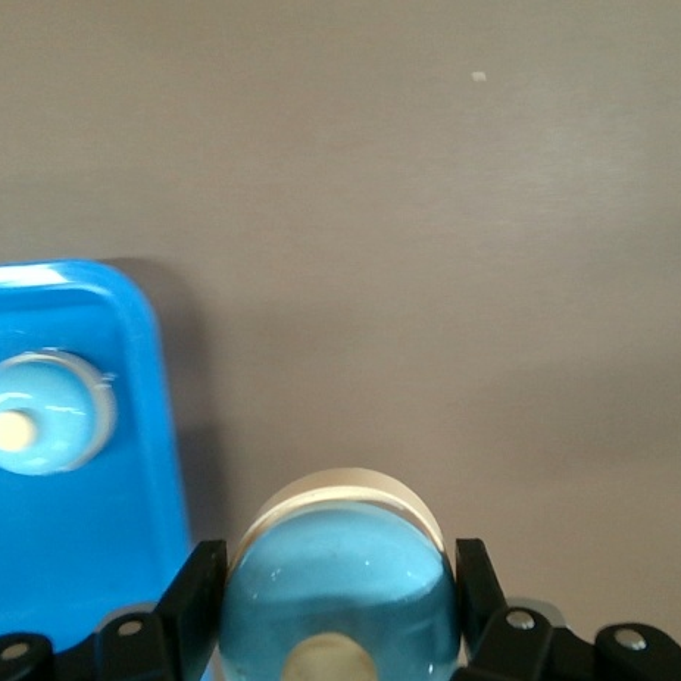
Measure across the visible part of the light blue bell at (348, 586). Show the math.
Actual size ≈ 5.2 cm
Edges: (227, 586), (453, 586)
Size in pixels = 453 − 227 = 226 px
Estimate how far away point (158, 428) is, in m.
0.28
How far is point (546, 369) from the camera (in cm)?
32.1
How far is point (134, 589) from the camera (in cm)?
32.4
